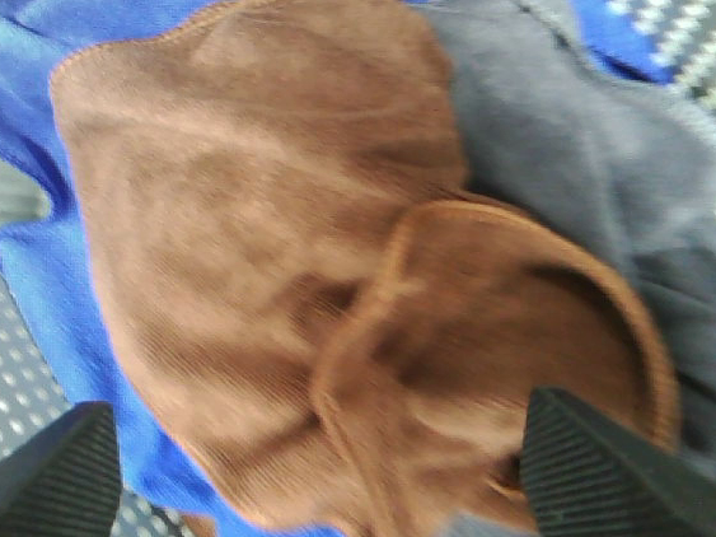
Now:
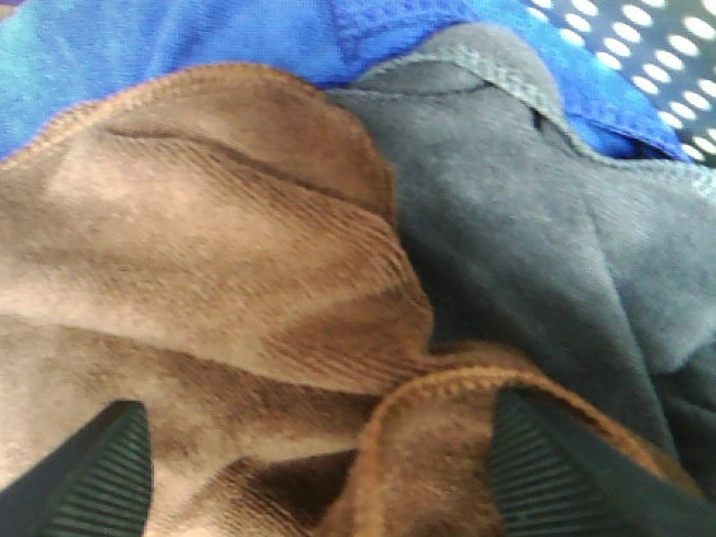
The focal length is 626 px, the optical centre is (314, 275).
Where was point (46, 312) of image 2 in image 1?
[195, 131]
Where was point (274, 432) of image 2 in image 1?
[340, 245]
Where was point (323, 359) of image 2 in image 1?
[387, 174]
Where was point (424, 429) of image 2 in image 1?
[451, 233]
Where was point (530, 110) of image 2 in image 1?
[555, 34]
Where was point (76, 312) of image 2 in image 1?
[218, 131]
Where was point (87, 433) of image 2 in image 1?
on the gripper
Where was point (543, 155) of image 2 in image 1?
[561, 71]
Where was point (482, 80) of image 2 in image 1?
[521, 7]
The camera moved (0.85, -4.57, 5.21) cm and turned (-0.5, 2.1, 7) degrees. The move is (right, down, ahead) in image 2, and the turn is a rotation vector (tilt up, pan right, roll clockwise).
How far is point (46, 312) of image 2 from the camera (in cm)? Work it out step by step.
Same point in image 1: (195, 131)
Lens distortion: small
Without the rotation = (195, 131) rotated by (0.5, -2.1, -7) degrees = (154, 141)
Shift in y = 141 - 312 = -171 px
Pixels from centre = 141 - 275 = -134 px
Depth = (focal length × move down - pixels from centre × move ahead) / shift = (626 × (-4.57) - (-134) × 5.21) / (-171) = (-2860.82 - (-698.14)) / (-171) = -2162.68 / (-171) = 12.6 cm
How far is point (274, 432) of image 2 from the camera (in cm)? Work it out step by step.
Same point in image 1: (340, 245)
Lens distortion: small
Without the rotation = (340, 245) rotated by (0.5, -2.1, -7) degrees = (313, 238)
Shift in y = 238 - 432 = -194 px
Pixels from centre = 238 - 275 = -37 px
Depth = (focal length × move down - pixels from centre × move ahead) / shift = (626 × (-4.57) - (-37) × 5.21) / (-194) = (-2860.82 - (-192.77)) / (-194) = -2668.05 / (-194) = 13.8 cm
